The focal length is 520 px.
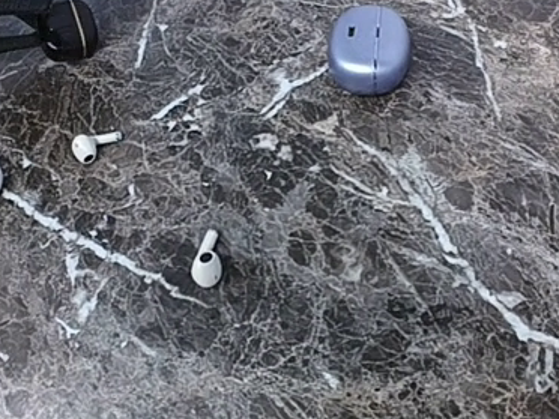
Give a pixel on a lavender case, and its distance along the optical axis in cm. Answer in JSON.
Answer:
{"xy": [370, 48], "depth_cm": 27.3}

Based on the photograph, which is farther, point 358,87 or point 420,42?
point 420,42

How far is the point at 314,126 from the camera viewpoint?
0.943ft

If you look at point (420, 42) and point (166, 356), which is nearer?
point (166, 356)

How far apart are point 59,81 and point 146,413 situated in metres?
0.252

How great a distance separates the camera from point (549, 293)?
215 mm

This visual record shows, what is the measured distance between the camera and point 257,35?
33.5cm

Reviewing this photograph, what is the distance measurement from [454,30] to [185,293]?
229mm

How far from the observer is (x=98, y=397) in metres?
0.235

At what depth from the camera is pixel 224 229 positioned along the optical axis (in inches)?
10.49

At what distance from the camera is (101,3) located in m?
0.396

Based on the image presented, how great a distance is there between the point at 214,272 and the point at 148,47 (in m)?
0.192

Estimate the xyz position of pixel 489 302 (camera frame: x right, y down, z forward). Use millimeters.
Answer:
(96, 43, 220)

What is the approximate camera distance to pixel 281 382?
222mm

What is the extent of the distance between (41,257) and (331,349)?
0.578 ft

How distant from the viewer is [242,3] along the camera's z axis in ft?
1.166

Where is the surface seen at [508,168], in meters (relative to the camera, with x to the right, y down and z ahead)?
(0.120, -0.021, 0.250)

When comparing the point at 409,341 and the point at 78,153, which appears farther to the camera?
the point at 78,153
